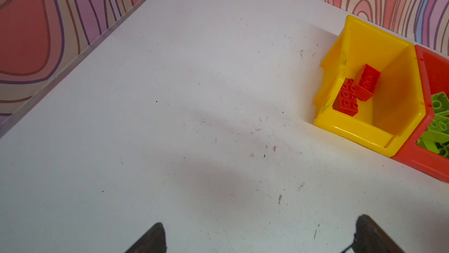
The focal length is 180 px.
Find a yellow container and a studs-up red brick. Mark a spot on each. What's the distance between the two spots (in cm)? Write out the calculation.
Yellow container: pixel (384, 123), depth ≈ 28.3 cm
Studs-up red brick: pixel (368, 76), depth ≈ 32.9 cm
Offset in the image plane ≈ 8.0 cm
Depth offset = 32.9 - 28.3 = 4.6 cm
Straight-line distance = √(offset in the image plane² + depth offset²) = √(8.0² + 4.6²) = 9.2 cm
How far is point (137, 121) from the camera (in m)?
0.244
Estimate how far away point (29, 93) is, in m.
0.277
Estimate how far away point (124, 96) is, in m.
0.256
